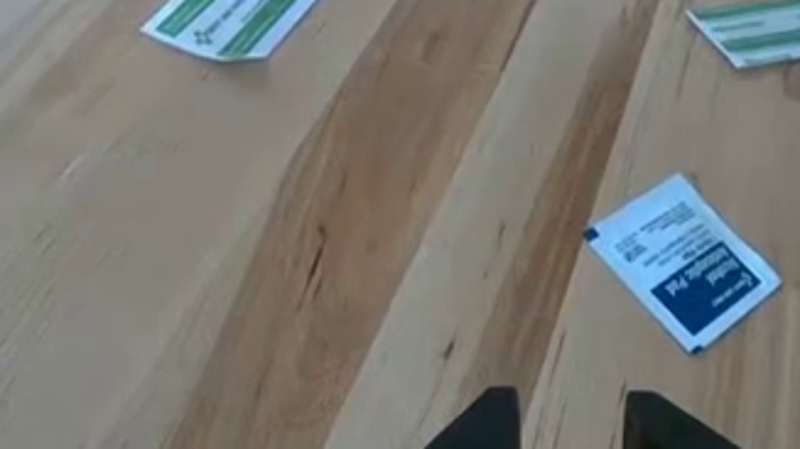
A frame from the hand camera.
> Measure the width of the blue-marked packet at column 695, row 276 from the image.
5.1 centimetres.
